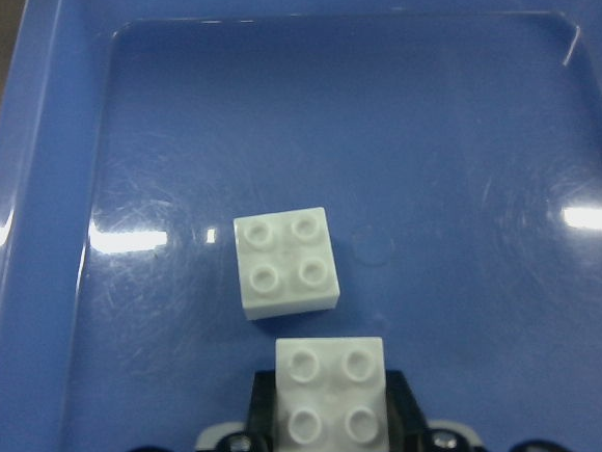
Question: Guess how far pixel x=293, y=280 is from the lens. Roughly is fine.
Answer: It's roughly 16 centimetres from the lens.

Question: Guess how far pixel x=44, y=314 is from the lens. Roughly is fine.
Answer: It's roughly 16 centimetres from the lens.

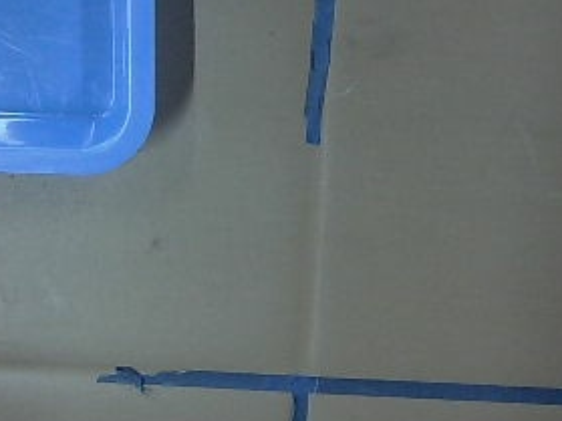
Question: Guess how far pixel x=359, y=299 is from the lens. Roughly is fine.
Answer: It's roughly 51 centimetres from the lens.

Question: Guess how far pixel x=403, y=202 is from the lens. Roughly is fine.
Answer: It's roughly 49 centimetres from the lens.

